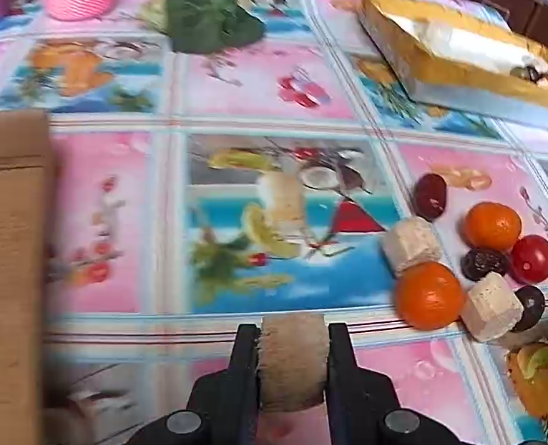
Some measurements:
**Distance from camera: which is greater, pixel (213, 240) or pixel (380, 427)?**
Pixel (213, 240).

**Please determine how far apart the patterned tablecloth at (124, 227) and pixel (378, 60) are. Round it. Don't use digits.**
Thirty centimetres.

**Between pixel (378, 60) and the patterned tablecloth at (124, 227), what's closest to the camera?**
The patterned tablecloth at (124, 227).

